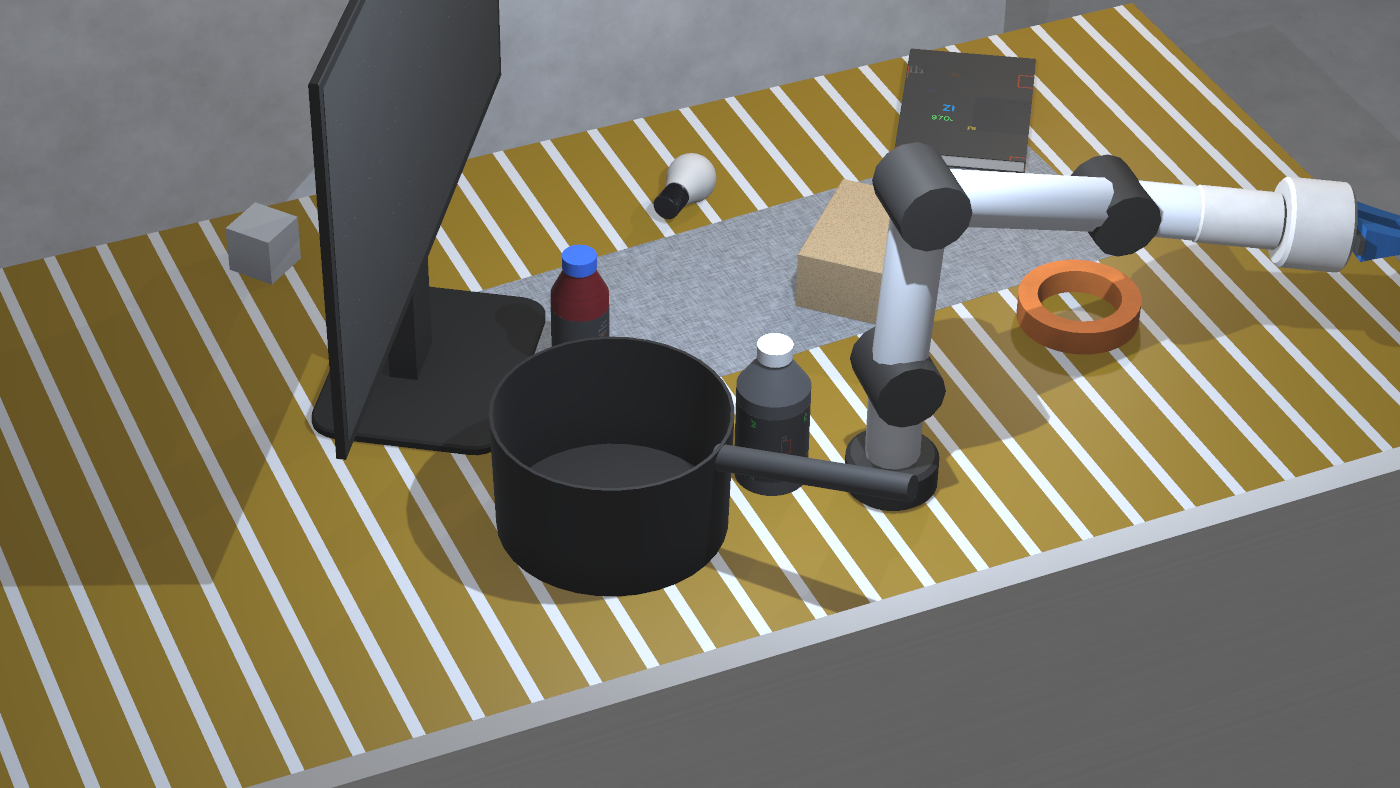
From the surface at (1051, 7) to the pot at (623, 441) it is 2.00 metres.
Relative to the camera, the cube at (263, 243) sits at a depth of 2.91 metres.
In the real scene, the bulb at (685, 184) and the cube at (263, 243) are separated by 0.40 metres, point to point.
In terms of distance to the camera, between the surface at (1051, 7) and the surface at (1071, 285) the larger belongs to the surface at (1051, 7).
The pot at (623, 441) appears at a camera distance of 2.75 metres.
